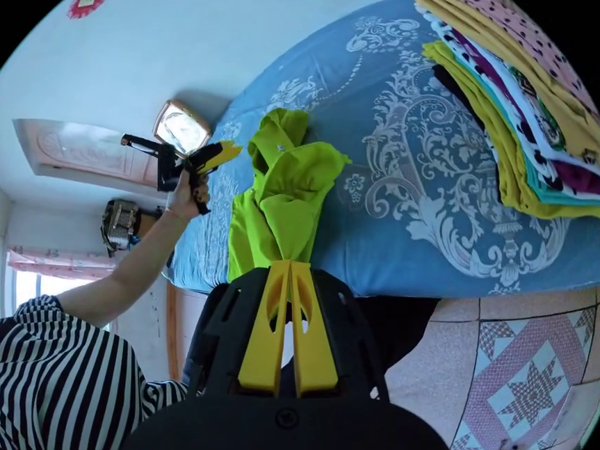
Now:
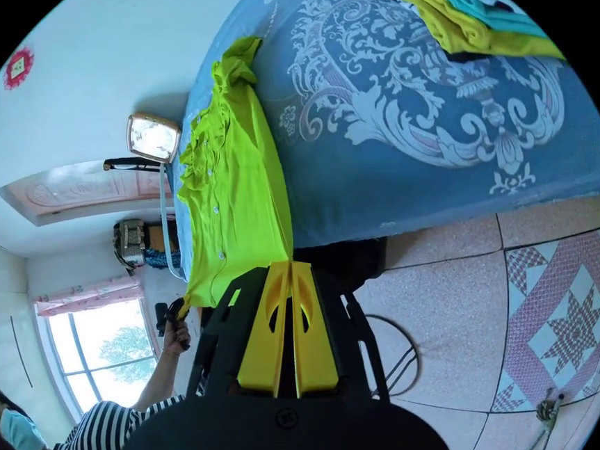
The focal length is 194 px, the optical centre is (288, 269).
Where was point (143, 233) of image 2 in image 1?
[135, 218]
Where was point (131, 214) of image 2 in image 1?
[129, 196]
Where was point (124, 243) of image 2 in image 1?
[114, 223]
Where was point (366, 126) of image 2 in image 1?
[425, 228]
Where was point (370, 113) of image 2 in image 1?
[431, 219]
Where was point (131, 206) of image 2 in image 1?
[131, 188]
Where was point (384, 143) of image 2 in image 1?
[435, 247]
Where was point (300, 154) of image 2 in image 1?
[361, 223]
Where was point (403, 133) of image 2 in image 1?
[450, 245]
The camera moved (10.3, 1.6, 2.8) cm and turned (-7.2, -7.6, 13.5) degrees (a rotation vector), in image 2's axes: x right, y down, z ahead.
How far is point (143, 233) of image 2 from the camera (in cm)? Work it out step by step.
In image 1: (135, 218)
Lens distortion: too large to triangulate
Estimated depth ~ 190.0 cm
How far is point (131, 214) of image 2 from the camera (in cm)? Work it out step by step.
In image 1: (129, 196)
Lens distortion: too large to triangulate
Estimated depth ~ 174.1 cm
